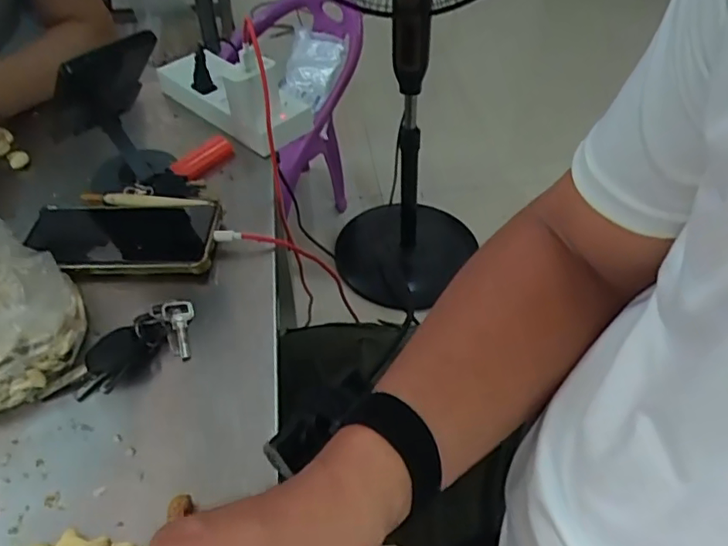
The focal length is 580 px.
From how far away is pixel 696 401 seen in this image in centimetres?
21.6

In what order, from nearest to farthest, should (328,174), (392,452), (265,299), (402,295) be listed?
(392,452) → (265,299) → (402,295) → (328,174)

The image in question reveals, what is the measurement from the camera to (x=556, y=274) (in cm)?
33.8

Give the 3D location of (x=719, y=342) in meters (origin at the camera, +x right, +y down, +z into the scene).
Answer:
(0.125, 0.024, 0.205)

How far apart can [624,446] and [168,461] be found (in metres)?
0.27

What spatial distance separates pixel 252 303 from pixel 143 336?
89 mm

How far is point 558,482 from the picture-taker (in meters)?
0.29

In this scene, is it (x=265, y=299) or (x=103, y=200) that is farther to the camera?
(x=103, y=200)

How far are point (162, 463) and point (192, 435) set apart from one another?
0.081ft

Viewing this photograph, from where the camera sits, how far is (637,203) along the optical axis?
284 mm

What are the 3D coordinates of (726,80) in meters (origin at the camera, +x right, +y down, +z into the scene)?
(0.133, -0.071, 0.213)

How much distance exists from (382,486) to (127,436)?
209 mm

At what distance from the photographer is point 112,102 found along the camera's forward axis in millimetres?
521

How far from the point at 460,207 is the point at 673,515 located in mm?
1549

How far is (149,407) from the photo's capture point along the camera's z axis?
403 millimetres

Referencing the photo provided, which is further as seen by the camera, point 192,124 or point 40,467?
point 192,124

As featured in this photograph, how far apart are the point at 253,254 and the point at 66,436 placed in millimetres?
205

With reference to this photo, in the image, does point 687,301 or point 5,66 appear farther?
point 5,66

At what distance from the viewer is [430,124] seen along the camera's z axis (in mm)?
1306

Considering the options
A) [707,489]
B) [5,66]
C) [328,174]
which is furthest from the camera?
[328,174]

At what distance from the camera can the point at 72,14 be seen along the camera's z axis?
698 millimetres

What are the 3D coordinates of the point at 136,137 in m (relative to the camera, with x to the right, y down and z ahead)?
(-0.233, -0.139, 0.594)

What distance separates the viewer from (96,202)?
55.2 cm
